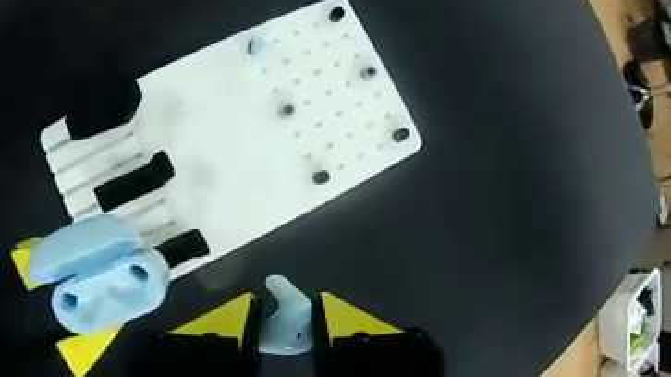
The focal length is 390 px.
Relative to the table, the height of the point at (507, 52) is 0.0 cm.
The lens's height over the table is 31.5 cm.
